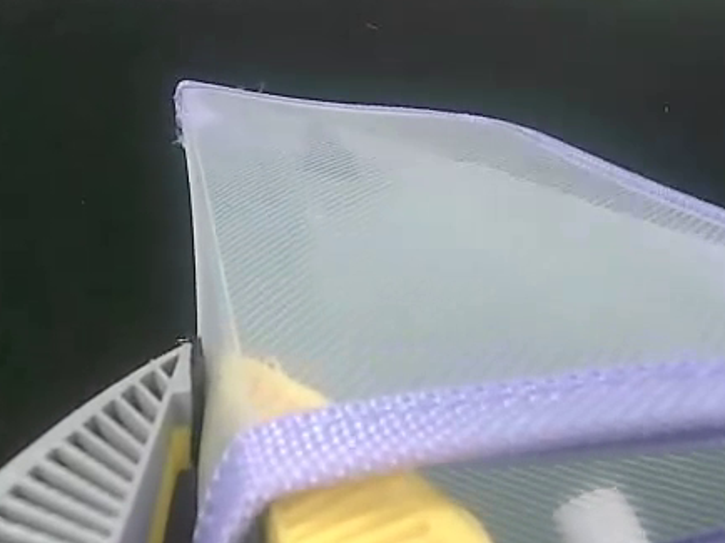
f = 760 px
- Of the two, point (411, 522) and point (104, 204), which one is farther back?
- point (104, 204)
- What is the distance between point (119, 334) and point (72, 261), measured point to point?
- 4.0 centimeters
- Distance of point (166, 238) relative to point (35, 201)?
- 5.8 centimeters
